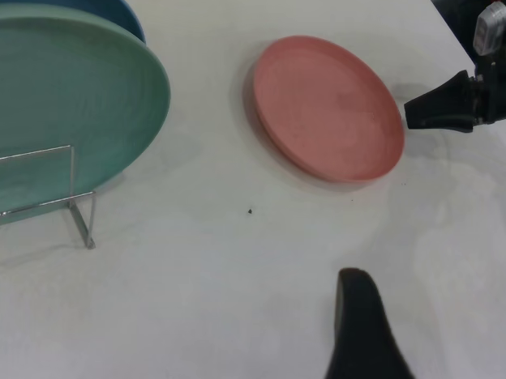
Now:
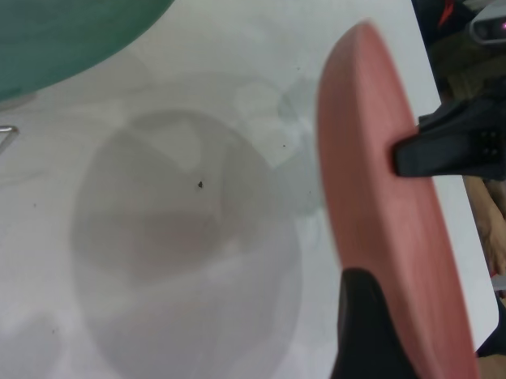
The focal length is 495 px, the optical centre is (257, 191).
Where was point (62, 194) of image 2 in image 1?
[156, 239]
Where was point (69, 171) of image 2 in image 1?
[158, 223]
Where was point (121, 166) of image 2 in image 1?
[193, 214]
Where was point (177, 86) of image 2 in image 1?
[226, 151]
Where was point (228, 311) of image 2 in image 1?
[293, 305]
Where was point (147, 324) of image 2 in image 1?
[228, 317]
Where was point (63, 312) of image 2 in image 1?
[168, 313]
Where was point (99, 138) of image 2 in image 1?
[175, 198]
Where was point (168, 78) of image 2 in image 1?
[218, 148]
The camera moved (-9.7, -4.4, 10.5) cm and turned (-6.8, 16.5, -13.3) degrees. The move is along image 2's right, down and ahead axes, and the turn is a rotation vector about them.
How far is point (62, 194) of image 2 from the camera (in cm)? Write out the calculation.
Same point in image 1: (156, 239)
Lens distortion: small
Corrected for the turn = (156, 239) rotated by (6.8, -16.5, 13.3) degrees = (-8, 137)
Shift in x = -8 - 62 = -70 px
Pixels from centre = -8 - 257 = -265 px
Depth = (focal length × move right - pixels from centre × move ahead) / shift = (495 × (-9.7) - (-265) × 10.5) / (-70) = (-4801.5 - (-2782.5)) / (-70) = -2019 / (-70) = 28.8 cm
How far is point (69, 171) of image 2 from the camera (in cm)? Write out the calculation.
Same point in image 1: (158, 223)
Lens distortion: small
Corrected for the turn = (158, 223) rotated by (6.8, -16.5, 13.3) degrees = (-2, 120)
Shift in x = -2 - 69 = -71 px
Pixels from centre = -2 - 257 = -259 px
Depth = (focal length × move right - pixels from centre × move ahead) / shift = (495 × (-9.7) - (-259) × 10.5) / (-71) = (-4801.5 - (-2719.5)) / (-71) = -2082 / (-71) = 29.3 cm
